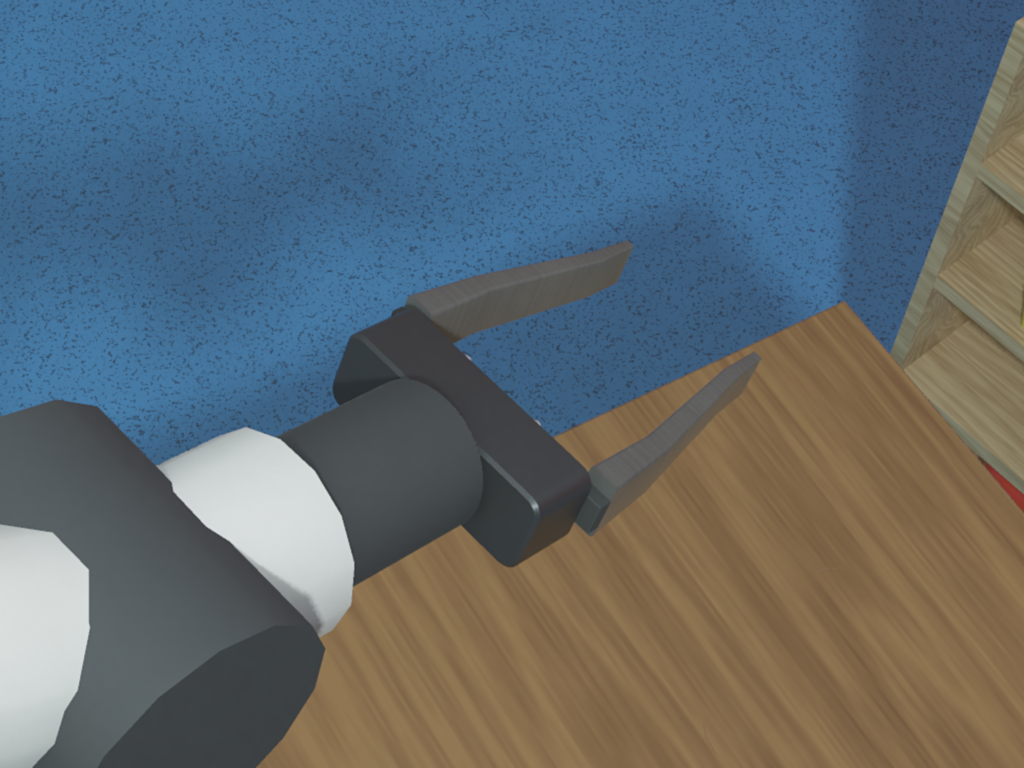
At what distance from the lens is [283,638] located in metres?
0.542

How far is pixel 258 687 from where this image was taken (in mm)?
551

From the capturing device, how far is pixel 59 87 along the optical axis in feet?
7.367

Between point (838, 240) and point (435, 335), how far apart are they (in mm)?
1573

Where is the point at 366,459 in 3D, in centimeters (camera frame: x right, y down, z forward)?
(-4.5, 2.3, 61.1)

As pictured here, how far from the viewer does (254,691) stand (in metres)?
0.551

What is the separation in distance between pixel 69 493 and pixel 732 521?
602 millimetres

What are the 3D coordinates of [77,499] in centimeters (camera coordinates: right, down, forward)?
(-11.8, 3.1, 54.0)

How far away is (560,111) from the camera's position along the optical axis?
89.65 inches

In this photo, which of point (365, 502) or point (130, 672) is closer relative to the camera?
point (130, 672)

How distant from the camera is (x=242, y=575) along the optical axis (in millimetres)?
547

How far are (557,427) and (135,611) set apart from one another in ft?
4.955

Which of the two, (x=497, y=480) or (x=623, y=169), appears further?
(x=623, y=169)

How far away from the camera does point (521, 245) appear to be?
2.159 m

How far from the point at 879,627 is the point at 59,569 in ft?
2.058

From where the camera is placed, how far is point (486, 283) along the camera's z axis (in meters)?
0.712

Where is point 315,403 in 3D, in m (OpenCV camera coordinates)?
(-0.199, 0.020, 2.022)

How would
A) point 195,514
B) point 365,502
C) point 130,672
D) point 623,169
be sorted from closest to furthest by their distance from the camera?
1. point 130,672
2. point 195,514
3. point 365,502
4. point 623,169

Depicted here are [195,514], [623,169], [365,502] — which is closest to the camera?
[195,514]

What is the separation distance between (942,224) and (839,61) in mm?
812

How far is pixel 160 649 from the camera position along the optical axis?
1.693 ft

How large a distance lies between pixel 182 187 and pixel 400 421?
62.85 inches

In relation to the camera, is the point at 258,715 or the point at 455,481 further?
the point at 455,481
